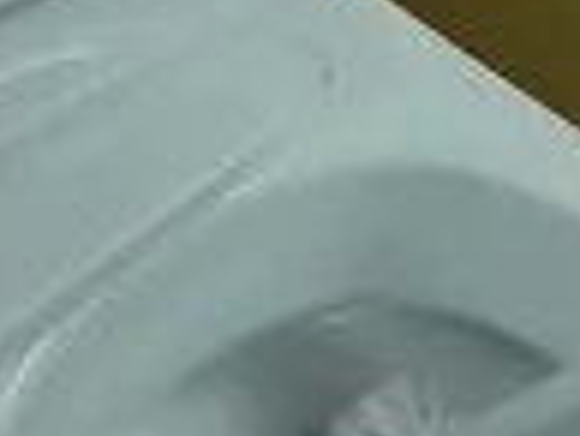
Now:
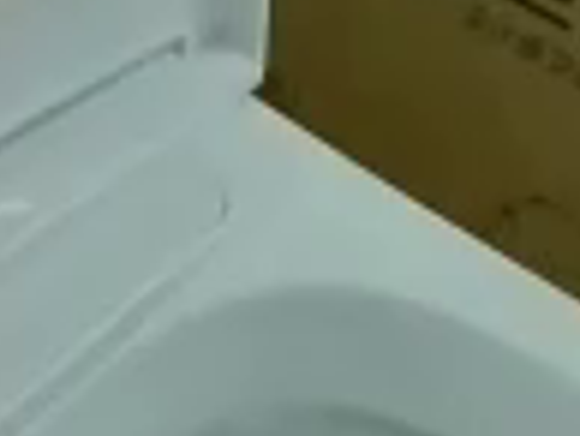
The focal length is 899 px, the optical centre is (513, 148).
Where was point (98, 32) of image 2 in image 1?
out of view
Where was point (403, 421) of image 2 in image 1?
[495, 325]
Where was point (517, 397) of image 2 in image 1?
out of view
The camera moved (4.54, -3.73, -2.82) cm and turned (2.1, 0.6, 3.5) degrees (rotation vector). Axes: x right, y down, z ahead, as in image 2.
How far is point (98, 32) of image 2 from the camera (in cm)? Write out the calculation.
Match in image 1: out of view, so can't triangulate
Estimated depth ≈ 34.5 cm
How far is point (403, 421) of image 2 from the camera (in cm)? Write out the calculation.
Match in image 1: (495, 325)
Lens distortion: too large to triangulate
Estimated depth ≈ 41.9 cm
